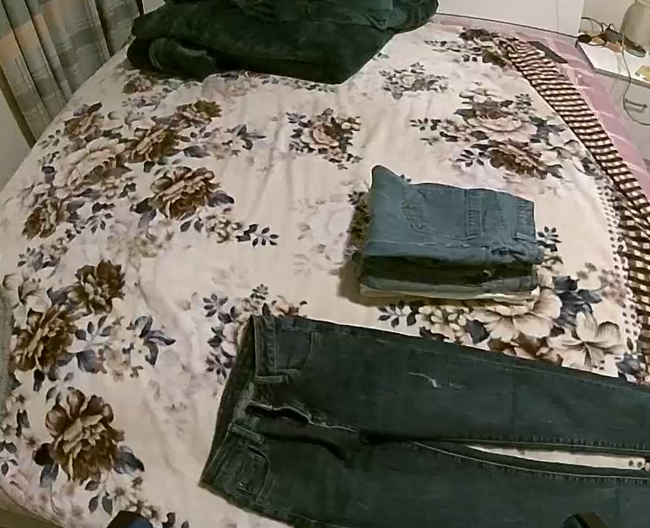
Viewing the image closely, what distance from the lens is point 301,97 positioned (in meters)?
1.287

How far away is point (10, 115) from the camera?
4.623ft

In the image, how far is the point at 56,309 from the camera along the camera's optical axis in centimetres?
86.9

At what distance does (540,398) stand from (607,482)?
0.185m

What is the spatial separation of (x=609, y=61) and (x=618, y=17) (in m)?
0.332

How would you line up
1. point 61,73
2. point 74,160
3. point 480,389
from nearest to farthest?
point 480,389 → point 74,160 → point 61,73

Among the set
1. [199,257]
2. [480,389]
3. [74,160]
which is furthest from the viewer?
[74,160]

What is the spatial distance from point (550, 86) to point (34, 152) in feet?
5.074

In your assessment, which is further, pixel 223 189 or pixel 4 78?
pixel 4 78

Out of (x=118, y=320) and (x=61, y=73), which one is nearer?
(x=118, y=320)

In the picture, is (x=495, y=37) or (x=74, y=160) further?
(x=495, y=37)

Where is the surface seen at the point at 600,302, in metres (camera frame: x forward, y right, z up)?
(0.824, 0.523, -0.052)

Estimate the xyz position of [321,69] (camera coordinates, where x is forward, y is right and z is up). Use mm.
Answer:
(1334, -15, 566)

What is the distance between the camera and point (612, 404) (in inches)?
27.59

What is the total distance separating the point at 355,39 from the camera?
1390 millimetres

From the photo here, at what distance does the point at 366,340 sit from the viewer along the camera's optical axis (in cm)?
78.6

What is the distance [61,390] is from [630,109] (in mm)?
2087

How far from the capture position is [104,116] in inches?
51.65

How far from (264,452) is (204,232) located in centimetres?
46.7

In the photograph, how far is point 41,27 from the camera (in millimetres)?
1337

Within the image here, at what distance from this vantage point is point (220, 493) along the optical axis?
0.666m

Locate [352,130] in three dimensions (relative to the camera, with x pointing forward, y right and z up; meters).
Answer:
(1.182, 0.063, 0.334)

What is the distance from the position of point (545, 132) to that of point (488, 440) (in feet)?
2.855
